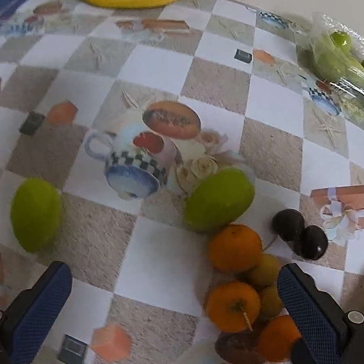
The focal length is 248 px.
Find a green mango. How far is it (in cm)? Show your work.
Location: (219, 198)
Endpoints: (183, 219), (251, 182)
Size in the image = sqrt((251 - 183)**2 + (219 - 182)**2) = 77 px
Actual size ~ 5.5 cm
Depth = focal length * actual size / size in the image = 248 * 5.5 / 77 = 17.7 cm
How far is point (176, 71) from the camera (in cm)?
23.8
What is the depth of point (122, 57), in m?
0.24
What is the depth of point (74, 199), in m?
0.19
